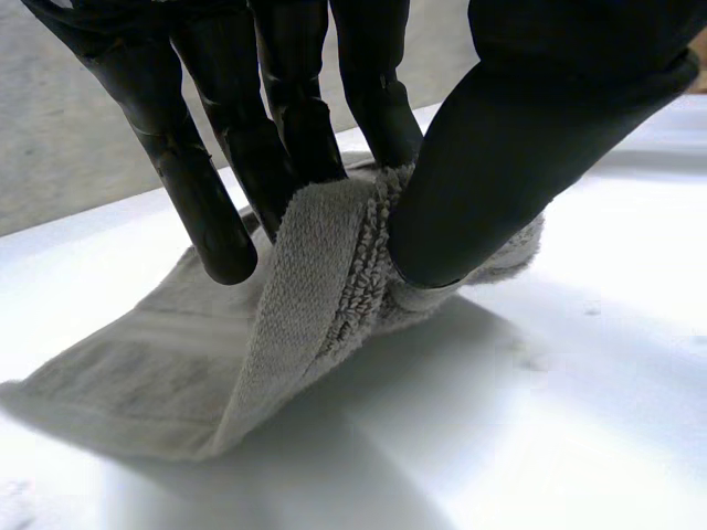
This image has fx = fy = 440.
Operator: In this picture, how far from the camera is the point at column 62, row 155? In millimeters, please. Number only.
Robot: 630
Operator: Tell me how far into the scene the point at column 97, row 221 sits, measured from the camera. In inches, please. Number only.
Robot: 23.7
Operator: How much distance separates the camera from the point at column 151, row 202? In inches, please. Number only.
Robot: 25.4
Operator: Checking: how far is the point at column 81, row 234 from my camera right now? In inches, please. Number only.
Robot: 21.9
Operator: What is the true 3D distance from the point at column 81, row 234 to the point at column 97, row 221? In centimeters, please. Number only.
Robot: 5.2
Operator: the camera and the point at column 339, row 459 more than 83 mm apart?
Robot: Yes
